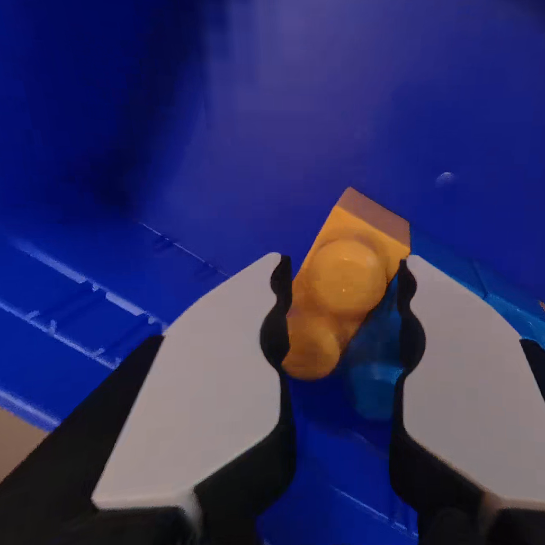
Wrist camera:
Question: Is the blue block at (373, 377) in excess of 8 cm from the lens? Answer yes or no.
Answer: Yes.

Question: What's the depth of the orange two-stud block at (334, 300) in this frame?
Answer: Roughly 13.6 cm from the viewpoint.

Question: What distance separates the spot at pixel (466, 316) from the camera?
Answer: The depth is 9.2 cm.

